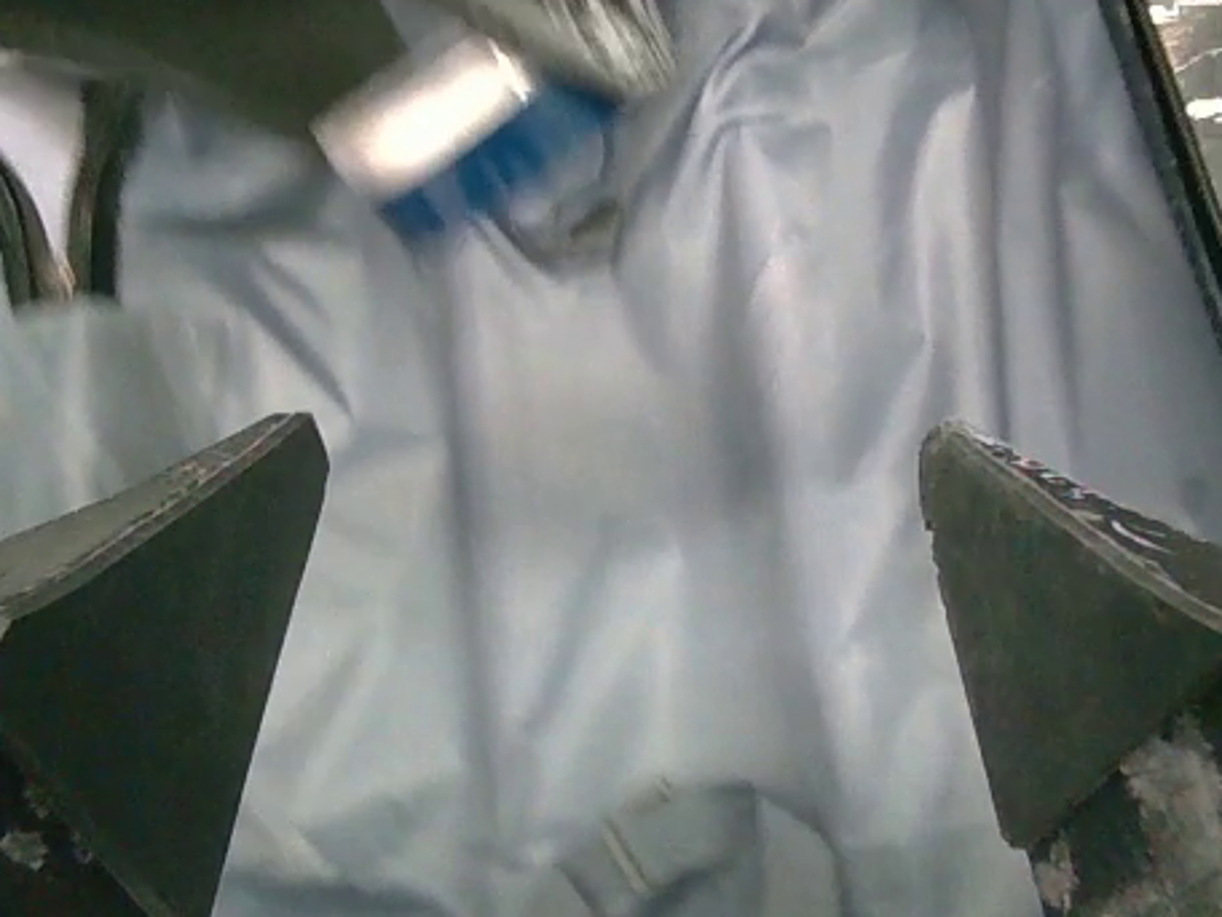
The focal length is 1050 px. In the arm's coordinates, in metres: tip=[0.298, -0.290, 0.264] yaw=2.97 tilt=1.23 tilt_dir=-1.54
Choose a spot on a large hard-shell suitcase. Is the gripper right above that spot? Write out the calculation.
Large hard-shell suitcase: at (617, 687)
Where the gripper would land: (979, 570)
Error right in the image: about -0.132 m
Error up in the image: about -0.039 m
Image right, in the arm's axes = (cos(yaw), sin(yaw)) = (cos(2.97), sin(2.97)) = (-0.985, 0.171)
Image up, in the arm's axes = (-sin(yaw), cos(yaw)) = (-0.171, -0.985)
Move = error right * image right + error up * image up = -0.132 * (-0.985, 0.171) + (-0.039) * (-0.171, -0.985) = (0.137, 0.016) m
New position = tip + move = (0.298, -0.290) + (0.137, 0.016) = (0.435, -0.274) m
Length of the move = sqrt(0.137^2 + 0.016^2) = 0.138 m
Lined up (within 0.02 m)? 0.138 >= 0.02, so no
